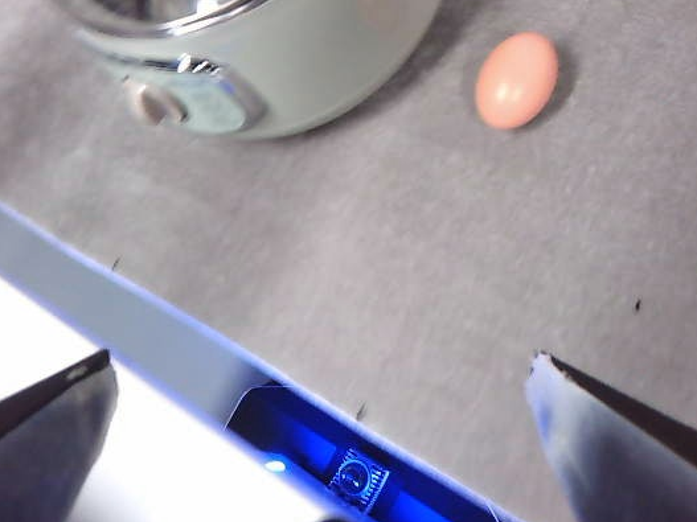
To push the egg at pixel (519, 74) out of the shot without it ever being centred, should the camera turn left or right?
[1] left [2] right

[1] left

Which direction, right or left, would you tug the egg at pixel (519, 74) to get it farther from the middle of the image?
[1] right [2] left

[1] right

